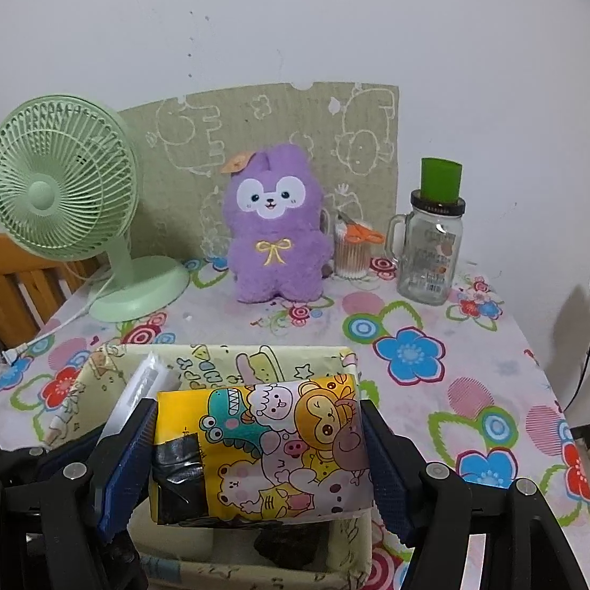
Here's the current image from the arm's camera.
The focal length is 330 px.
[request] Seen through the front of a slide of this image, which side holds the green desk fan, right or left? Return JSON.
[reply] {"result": "left"}
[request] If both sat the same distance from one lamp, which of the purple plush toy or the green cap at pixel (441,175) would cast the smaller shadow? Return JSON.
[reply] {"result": "the green cap"}
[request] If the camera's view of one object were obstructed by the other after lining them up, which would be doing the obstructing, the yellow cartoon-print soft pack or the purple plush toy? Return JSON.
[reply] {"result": "the yellow cartoon-print soft pack"}
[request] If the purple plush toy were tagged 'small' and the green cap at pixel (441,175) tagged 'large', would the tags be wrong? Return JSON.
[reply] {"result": "yes"}
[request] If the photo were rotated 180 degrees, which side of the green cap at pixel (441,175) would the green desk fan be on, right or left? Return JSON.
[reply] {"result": "right"}
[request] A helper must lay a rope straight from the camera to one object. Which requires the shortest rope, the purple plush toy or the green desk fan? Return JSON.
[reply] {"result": "the green desk fan"}
